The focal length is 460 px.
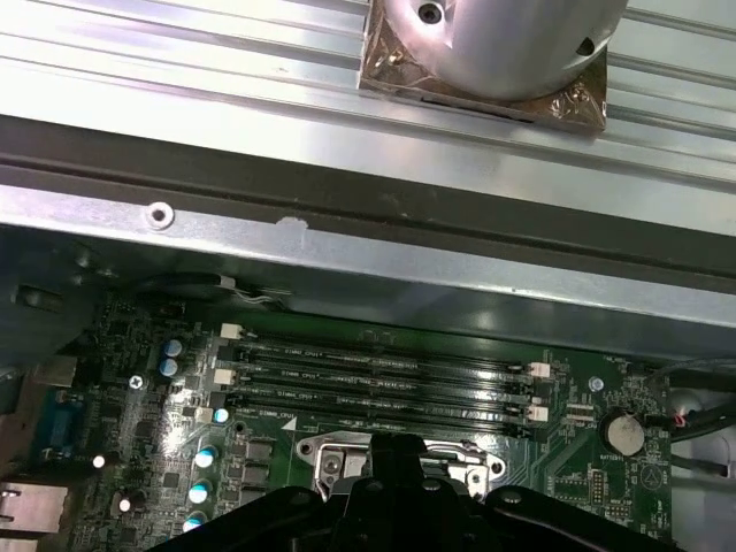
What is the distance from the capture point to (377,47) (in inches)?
10.88

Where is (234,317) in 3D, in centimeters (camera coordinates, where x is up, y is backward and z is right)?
(-1.8, -22.1, -6.4)

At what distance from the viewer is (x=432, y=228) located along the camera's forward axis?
8.4 cm

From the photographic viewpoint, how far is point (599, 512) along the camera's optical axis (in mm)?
228

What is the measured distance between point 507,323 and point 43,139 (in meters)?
0.163

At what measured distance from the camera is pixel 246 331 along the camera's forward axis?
0.214 meters

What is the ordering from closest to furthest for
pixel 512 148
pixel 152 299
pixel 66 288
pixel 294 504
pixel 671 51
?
pixel 294 504 < pixel 66 288 < pixel 152 299 < pixel 512 148 < pixel 671 51

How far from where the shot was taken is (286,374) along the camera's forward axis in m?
0.219

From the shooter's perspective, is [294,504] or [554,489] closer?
[294,504]

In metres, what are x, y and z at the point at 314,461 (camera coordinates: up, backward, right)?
(-0.085, -0.214, -0.024)

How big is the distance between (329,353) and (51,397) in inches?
4.86

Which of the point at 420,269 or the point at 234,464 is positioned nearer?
the point at 420,269

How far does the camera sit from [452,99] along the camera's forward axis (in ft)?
0.914

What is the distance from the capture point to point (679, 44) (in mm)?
317

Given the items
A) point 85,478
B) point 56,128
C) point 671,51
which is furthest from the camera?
point 671,51

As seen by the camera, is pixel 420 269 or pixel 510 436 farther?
pixel 510 436

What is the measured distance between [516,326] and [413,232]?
0.123 m

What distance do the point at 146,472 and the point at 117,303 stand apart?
0.079m

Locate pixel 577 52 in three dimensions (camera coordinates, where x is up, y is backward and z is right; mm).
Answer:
(132, -260, 122)

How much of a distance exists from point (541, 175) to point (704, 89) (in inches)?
5.72

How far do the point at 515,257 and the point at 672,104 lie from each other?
309 millimetres

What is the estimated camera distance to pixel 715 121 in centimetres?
31.0

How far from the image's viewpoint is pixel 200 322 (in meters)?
0.221
